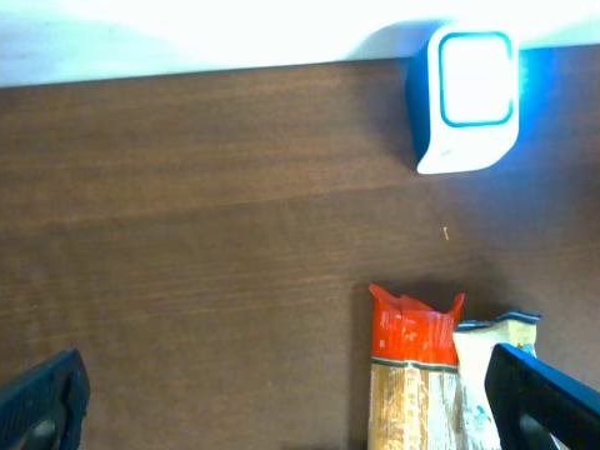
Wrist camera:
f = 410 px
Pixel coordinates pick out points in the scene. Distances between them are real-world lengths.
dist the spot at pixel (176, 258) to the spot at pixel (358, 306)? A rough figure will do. 0.18 m.
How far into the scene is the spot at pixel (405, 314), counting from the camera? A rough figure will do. 0.37 m.
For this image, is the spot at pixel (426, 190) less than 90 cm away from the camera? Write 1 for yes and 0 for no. 1
